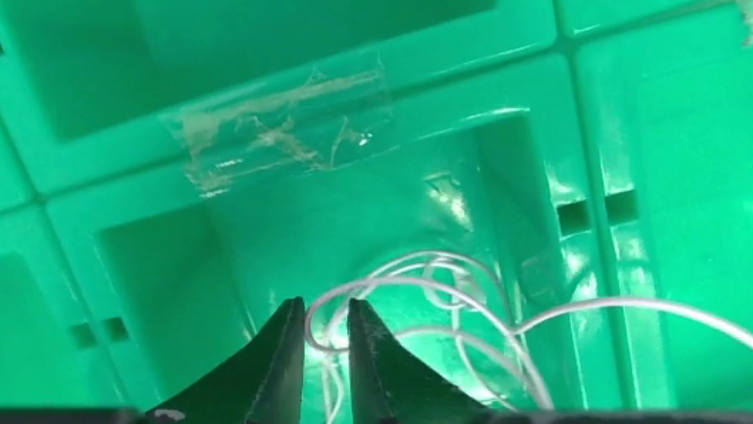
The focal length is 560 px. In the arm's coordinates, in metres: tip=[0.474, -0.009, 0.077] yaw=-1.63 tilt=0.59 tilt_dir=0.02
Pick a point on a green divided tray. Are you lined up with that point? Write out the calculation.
Green divided tray: at (110, 10)
Spot straight below the gripper: (335, 246)
Error right in the image ≈ -0.068 m
Error up in the image ≈ 0.079 m
Image right, in the arm's axes = (cos(yaw), sin(yaw)) = (cos(-1.63), sin(-1.63)) = (-0.059, -0.998)
Image up, in the arm's axes = (-sin(yaw), cos(yaw)) = (0.998, -0.059)
Move = error right · image right + error up · image up = -0.068 · (-0.059, -0.998) + 0.079 · (0.998, -0.059) = (0.083, 0.063) m
Goal = tip + move = (0.474, -0.009) + (0.083, 0.063) = (0.557, 0.054) m
Length of the move = √(0.083² + 0.063²) = 0.104 m
Lined up (within 0.02 m)? 0.104 ≥ 0.02, so no
